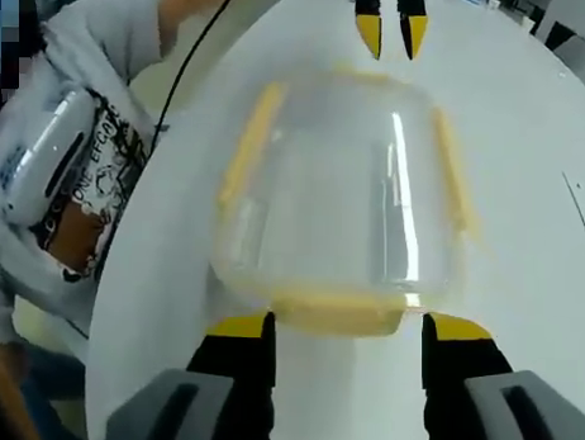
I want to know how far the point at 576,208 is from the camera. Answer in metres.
0.206 m

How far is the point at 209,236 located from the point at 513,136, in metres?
0.410 m

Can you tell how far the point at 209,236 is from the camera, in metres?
0.220 m

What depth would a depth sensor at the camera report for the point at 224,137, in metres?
0.279 m

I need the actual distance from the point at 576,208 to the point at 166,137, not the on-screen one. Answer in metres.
0.549 m

